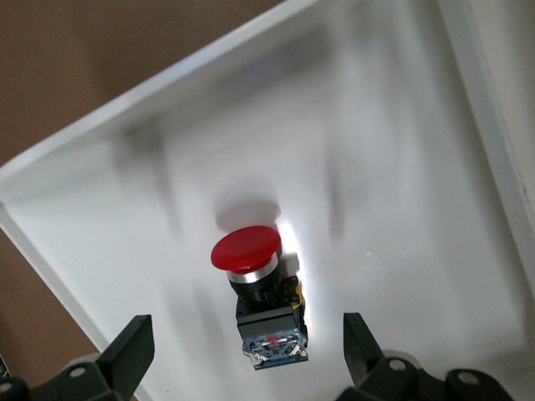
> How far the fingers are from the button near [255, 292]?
1.4 centimeters
